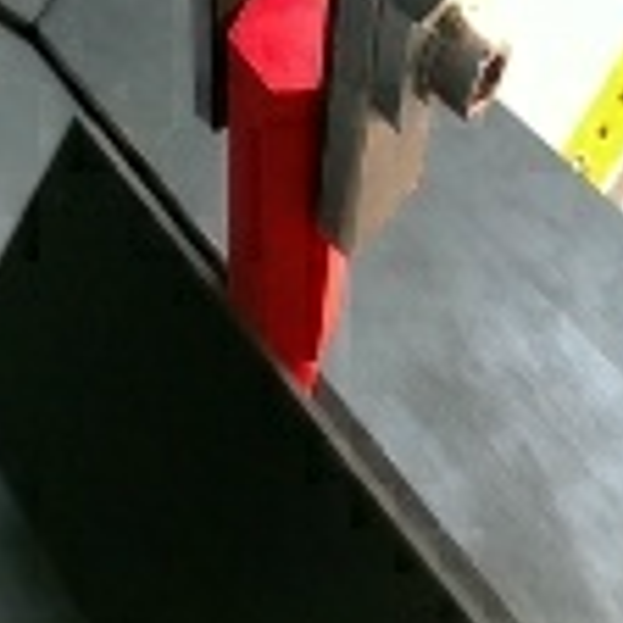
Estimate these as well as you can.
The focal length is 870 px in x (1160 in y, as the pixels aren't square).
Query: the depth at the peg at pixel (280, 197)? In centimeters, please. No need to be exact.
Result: 14 centimeters
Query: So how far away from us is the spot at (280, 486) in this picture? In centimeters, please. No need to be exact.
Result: 14 centimeters
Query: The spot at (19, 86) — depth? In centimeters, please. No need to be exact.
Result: 40 centimeters
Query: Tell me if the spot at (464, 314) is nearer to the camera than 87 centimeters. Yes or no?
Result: yes
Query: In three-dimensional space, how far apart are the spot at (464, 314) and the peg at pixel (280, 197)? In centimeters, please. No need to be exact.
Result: 29 centimeters
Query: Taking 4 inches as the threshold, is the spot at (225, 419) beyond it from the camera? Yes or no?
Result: yes
